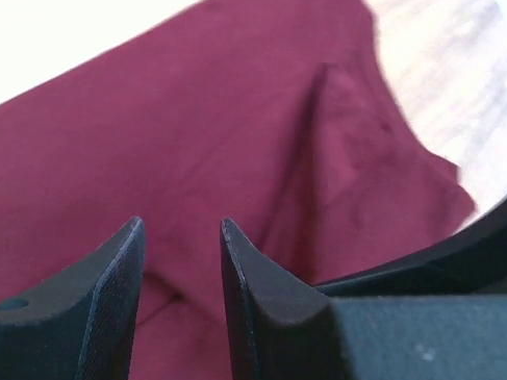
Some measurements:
Measured at the fingertips, my distance to the shirt seen at (175, 129) is 97 millimeters.
